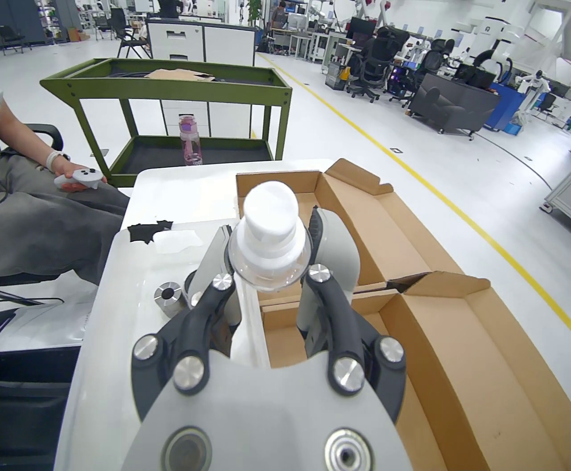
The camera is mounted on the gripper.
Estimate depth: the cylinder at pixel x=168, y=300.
Around 1 ft.
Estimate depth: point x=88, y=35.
Around 14 ft.
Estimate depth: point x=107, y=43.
Around 13 ft.
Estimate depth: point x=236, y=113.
Around 6 ft.
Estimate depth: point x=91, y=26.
Around 13 ft.
